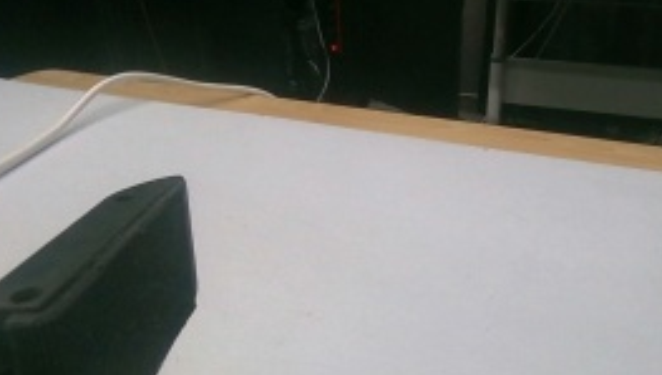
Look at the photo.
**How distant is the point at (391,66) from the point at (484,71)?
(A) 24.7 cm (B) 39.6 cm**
(B) 39.6 cm

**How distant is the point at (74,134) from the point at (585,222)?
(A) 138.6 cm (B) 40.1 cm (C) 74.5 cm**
(B) 40.1 cm

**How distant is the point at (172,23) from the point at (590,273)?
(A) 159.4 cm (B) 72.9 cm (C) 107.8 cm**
(A) 159.4 cm

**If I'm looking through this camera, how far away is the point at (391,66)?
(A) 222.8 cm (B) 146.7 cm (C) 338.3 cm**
(A) 222.8 cm

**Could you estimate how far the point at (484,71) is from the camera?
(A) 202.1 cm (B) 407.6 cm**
(A) 202.1 cm

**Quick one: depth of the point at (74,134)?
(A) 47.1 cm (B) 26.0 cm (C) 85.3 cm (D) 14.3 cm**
(A) 47.1 cm

